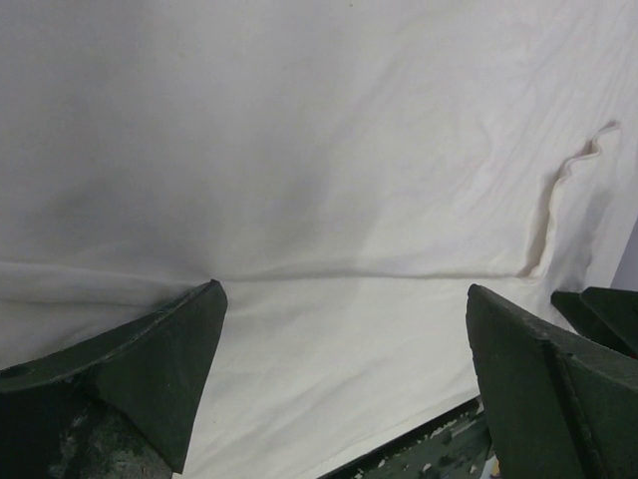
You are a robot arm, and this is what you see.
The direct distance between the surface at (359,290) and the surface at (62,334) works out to 0.123m.
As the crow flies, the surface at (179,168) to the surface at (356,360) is 0.139m.
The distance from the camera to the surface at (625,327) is 0.329m.
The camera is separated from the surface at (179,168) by 0.129m.
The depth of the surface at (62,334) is 0.122m.
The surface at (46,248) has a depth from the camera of 0.113m.
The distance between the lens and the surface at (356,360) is 0.223m.
